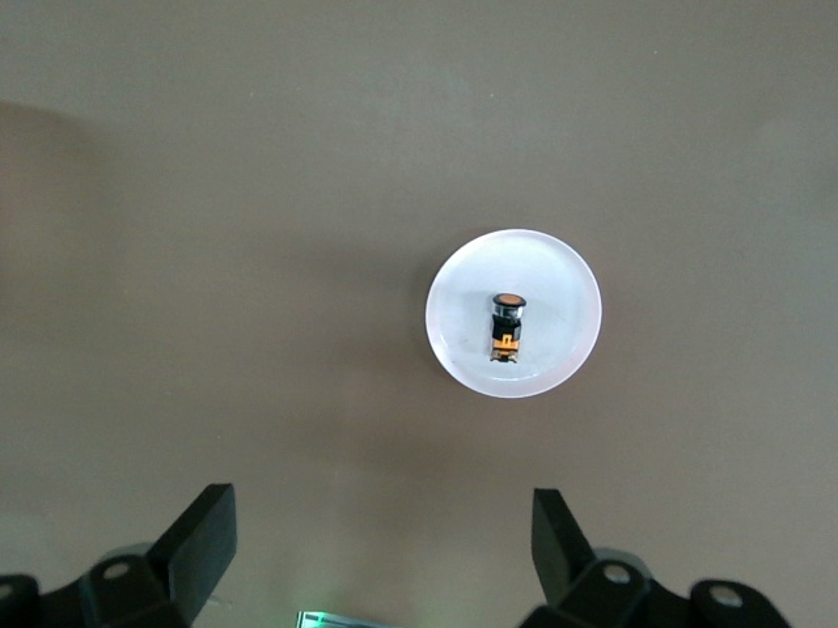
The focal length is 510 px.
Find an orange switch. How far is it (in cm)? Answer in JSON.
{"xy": [504, 325], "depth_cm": 51.9}
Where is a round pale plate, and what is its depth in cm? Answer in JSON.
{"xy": [567, 353], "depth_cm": 55.4}
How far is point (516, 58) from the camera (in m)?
0.490
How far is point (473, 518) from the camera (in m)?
0.622
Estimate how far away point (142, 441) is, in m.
0.614
